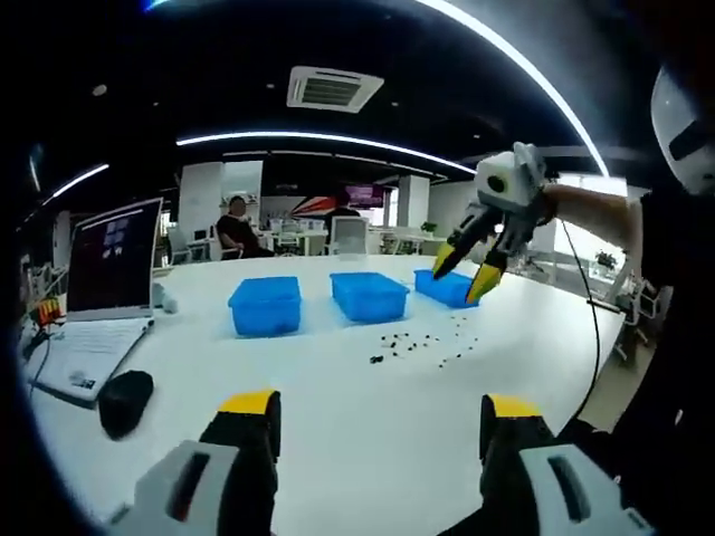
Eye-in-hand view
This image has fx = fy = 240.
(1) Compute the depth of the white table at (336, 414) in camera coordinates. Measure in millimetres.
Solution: About 199 mm from the camera.
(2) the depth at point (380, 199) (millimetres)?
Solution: 3338 mm, roughly.
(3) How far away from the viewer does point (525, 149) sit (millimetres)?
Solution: Estimated at 189 mm.
